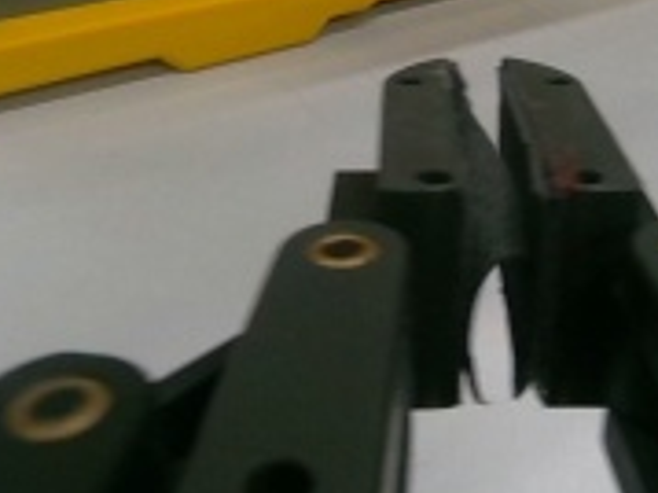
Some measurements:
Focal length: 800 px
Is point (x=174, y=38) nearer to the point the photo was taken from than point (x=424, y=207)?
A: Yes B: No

B

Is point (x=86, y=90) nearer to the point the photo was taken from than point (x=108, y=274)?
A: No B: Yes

A

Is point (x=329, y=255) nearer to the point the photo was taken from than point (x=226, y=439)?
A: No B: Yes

A

